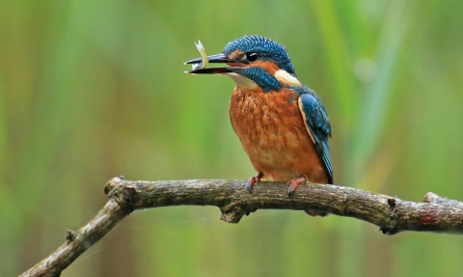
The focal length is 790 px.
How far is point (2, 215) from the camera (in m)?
0.48
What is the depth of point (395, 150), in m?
0.50
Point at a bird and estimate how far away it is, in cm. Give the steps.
Pixel: (273, 114)
Endpoints: (234, 41), (327, 212)
Size in the image = √((327 - 234)² + (212 - 41)²) = 195 px
Actual size ≈ 12.0 cm
Depth = focal length × actual size / size in the image = 790 × 12.0 / 195 = 48.6 cm
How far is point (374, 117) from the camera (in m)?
0.43
